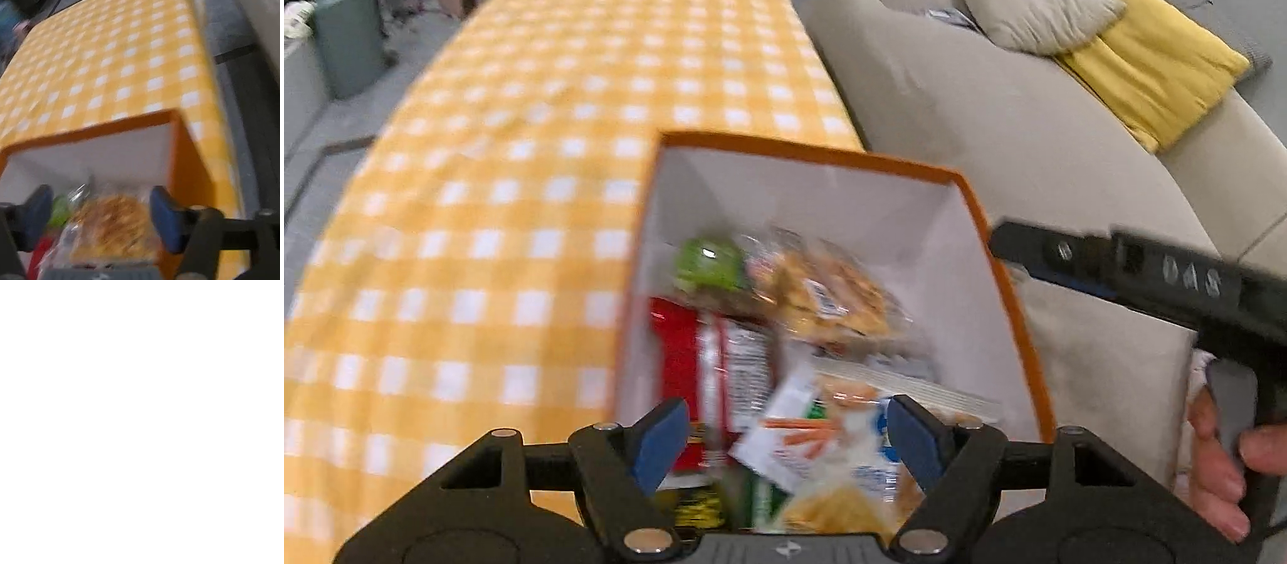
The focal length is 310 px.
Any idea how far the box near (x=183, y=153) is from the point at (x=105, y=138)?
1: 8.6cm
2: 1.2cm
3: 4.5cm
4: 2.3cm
1
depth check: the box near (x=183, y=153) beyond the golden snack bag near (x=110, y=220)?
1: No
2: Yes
1
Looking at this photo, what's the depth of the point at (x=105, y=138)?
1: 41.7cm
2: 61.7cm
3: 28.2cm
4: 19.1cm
3
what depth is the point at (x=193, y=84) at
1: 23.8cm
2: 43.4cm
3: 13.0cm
2
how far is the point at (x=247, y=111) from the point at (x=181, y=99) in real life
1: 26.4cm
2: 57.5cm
2
